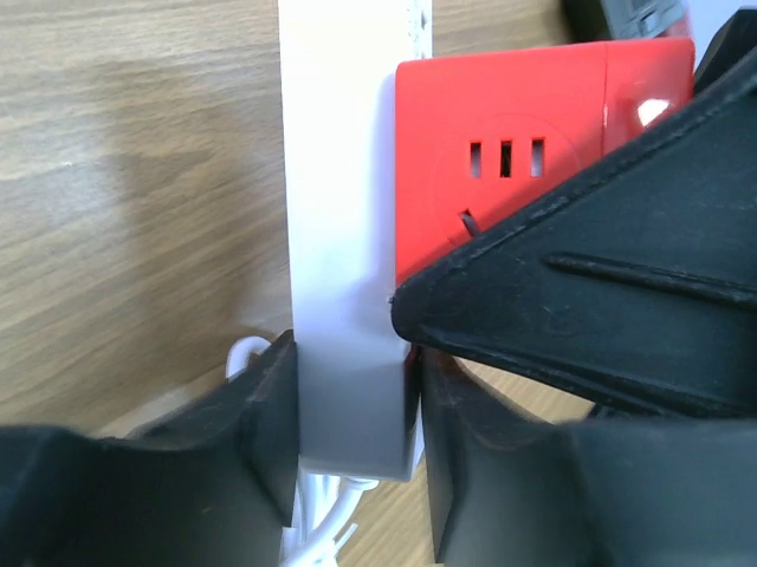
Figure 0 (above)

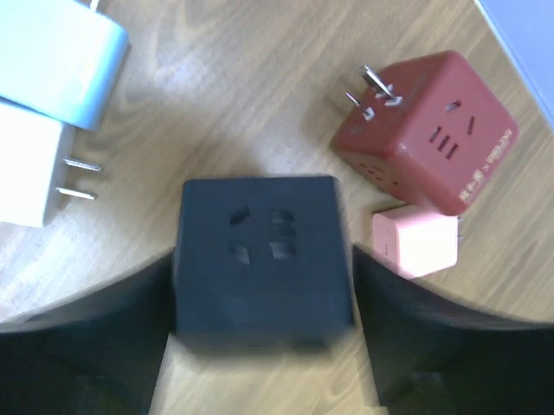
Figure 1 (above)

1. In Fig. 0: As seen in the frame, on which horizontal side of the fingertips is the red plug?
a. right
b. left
a
